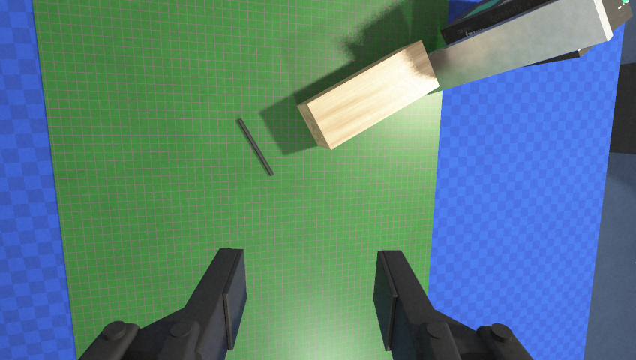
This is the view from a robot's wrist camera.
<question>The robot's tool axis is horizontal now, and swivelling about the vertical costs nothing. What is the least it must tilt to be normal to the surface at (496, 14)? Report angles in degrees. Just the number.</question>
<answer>0</answer>
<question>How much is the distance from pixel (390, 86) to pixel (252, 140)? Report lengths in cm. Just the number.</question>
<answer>15</answer>
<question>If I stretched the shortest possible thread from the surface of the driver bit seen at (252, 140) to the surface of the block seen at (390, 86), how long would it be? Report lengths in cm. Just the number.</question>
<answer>6</answer>
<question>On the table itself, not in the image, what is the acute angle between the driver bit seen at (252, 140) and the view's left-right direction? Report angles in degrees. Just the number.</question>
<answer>61</answer>
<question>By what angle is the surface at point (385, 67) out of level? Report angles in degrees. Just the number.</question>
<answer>0</answer>
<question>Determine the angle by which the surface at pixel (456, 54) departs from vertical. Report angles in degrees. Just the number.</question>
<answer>17</answer>
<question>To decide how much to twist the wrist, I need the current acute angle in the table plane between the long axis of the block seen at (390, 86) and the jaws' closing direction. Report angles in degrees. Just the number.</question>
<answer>29</answer>
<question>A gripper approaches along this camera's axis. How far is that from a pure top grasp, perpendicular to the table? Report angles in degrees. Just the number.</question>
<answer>18</answer>
